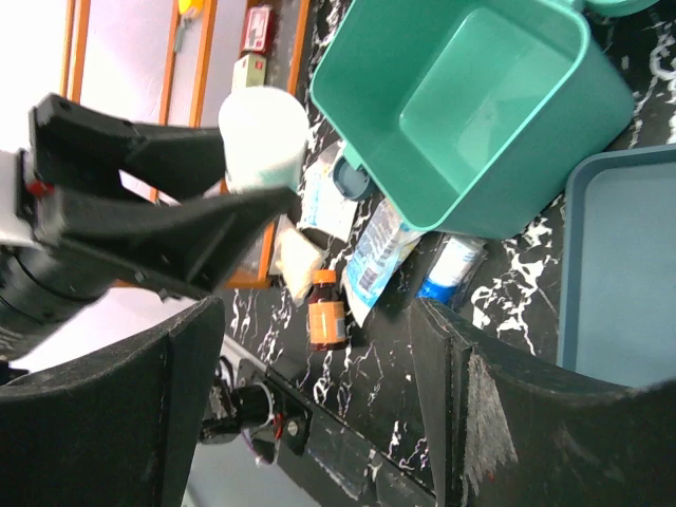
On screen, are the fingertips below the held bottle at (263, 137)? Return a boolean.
True.
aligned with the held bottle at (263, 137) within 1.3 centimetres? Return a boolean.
False
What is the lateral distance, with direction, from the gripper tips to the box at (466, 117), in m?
Right: 0.139 metres.
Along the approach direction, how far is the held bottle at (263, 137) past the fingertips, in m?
0.097 metres.
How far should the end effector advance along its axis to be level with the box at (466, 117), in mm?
281 millimetres.
